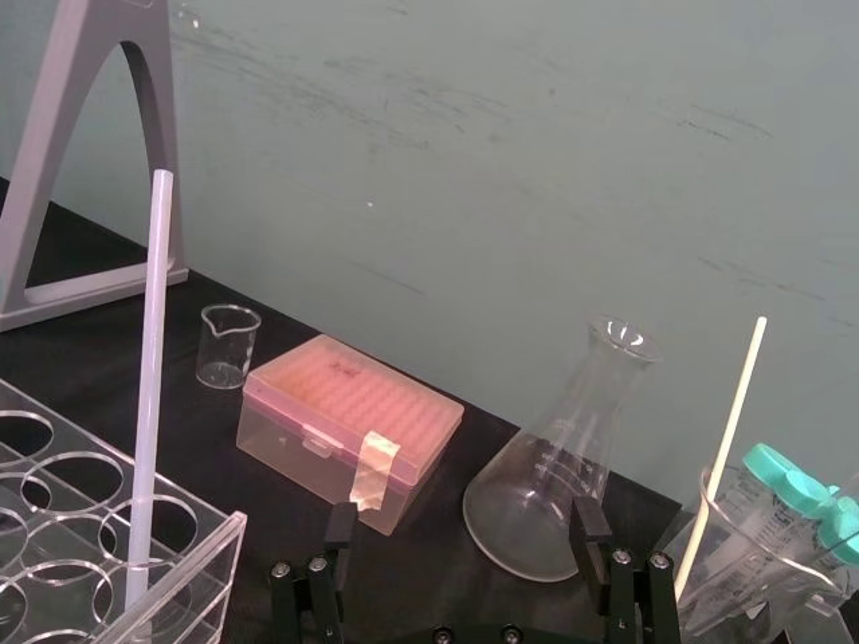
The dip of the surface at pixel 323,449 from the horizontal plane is 90°.
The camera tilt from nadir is 65°.
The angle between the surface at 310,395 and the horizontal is 2°.
